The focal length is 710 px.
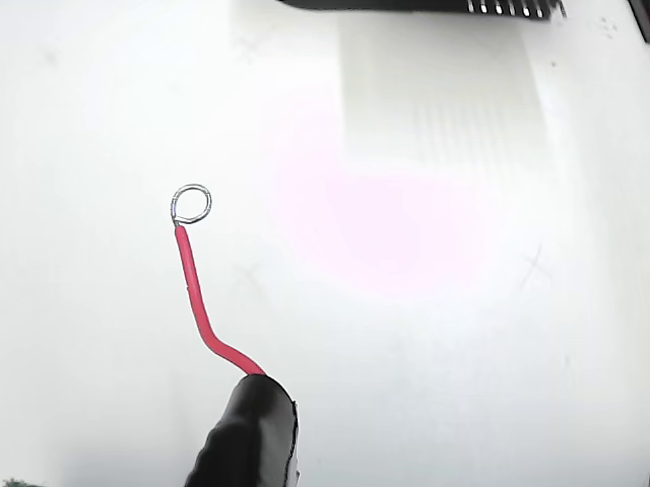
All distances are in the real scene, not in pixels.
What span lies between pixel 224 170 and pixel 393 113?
7.6cm

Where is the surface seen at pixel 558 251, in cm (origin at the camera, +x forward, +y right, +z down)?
(27.0, 8.6, 0.2)

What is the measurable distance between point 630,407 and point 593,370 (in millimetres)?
22

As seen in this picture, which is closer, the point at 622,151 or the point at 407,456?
the point at 407,456

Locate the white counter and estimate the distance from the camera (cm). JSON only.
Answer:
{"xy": [488, 356], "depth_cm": 25.0}

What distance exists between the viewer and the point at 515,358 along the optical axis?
0.819 feet

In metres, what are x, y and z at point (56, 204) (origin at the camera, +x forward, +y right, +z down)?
(0.274, -0.122, -0.018)

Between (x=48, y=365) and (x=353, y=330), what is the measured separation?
119 millimetres

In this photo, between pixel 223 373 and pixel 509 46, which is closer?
pixel 223 373

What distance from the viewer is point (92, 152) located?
28.6 cm

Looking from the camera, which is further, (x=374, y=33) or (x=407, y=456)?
(x=374, y=33)

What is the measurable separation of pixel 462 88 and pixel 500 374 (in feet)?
0.429

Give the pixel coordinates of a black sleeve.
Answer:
(247, 435)

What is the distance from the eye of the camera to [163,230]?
0.270 meters

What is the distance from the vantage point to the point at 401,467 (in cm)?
23.2

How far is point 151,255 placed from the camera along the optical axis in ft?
0.870

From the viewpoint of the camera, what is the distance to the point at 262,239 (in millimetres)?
269

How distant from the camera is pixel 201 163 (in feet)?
0.931

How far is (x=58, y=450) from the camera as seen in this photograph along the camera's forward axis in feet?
0.751
